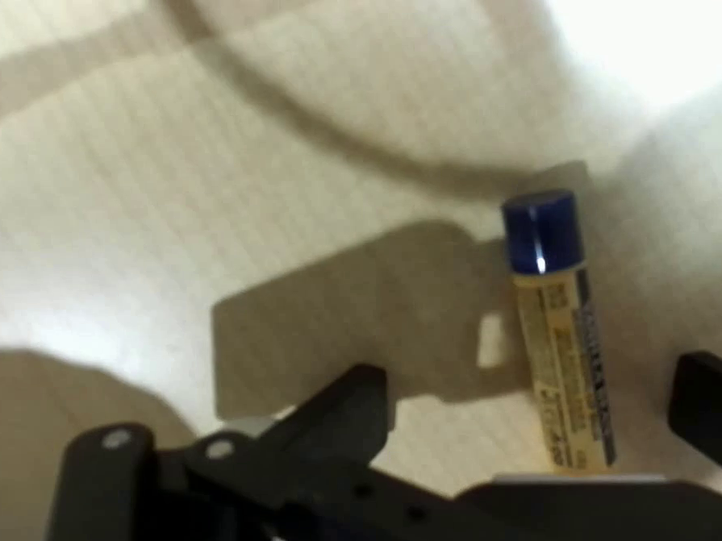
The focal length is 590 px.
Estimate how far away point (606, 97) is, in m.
0.128
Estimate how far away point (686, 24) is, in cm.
12.6
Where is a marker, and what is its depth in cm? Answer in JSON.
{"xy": [562, 363], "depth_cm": 12.7}
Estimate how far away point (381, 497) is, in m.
0.086
